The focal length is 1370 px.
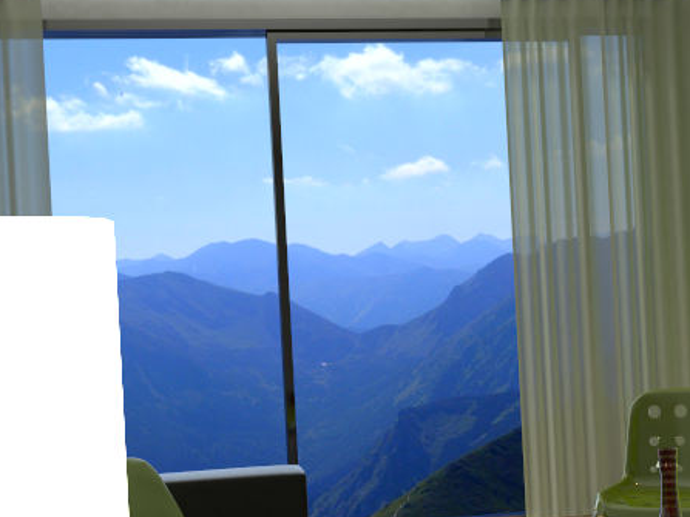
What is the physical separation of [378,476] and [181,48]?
4.32m

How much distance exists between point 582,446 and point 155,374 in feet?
21.6

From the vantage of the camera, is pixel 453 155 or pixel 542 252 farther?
pixel 453 155

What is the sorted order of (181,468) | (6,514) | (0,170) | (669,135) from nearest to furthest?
1. (6,514)
2. (0,170)
3. (669,135)
4. (181,468)

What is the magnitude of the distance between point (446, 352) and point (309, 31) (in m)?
6.52

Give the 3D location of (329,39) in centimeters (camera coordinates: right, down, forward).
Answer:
(-7, -105, 664)

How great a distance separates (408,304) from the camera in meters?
12.8

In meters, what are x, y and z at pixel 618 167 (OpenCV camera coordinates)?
(1.34, -0.45, 6.64)

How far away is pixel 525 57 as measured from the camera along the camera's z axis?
662 centimetres

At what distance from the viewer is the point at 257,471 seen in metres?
4.23

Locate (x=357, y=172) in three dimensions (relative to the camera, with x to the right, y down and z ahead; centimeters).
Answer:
(12, -80, 1283)

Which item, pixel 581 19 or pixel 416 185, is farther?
pixel 416 185

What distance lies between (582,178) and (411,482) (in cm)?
666

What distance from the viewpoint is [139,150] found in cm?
1257

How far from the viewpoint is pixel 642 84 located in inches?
264

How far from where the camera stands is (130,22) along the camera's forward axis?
21.2ft

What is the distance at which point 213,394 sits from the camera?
12.6 metres

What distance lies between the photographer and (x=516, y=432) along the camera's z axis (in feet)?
41.4

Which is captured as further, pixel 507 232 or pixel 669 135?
pixel 507 232

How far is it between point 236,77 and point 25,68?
21.5ft

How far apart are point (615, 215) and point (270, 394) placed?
6.54m

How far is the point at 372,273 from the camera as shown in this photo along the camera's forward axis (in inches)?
504

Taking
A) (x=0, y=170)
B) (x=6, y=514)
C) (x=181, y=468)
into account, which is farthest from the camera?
(x=181, y=468)
